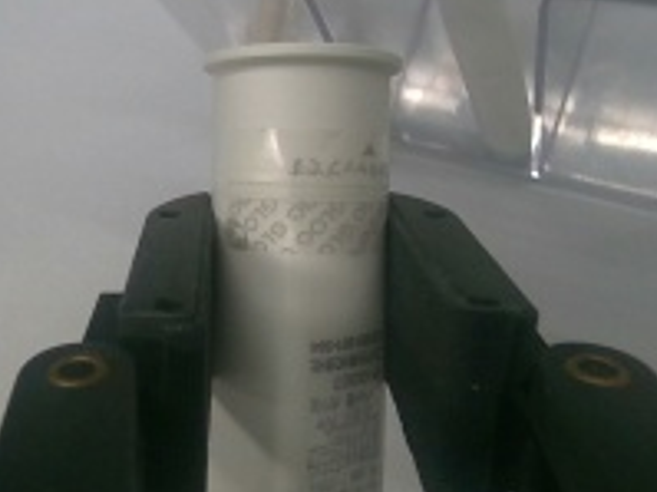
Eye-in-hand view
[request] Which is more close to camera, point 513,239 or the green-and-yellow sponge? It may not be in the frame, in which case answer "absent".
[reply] absent
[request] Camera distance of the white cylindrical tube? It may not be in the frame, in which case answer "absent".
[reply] About 0.079 meters.
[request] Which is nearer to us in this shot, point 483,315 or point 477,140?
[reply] Point 483,315.
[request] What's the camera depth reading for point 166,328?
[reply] About 0.064 meters.
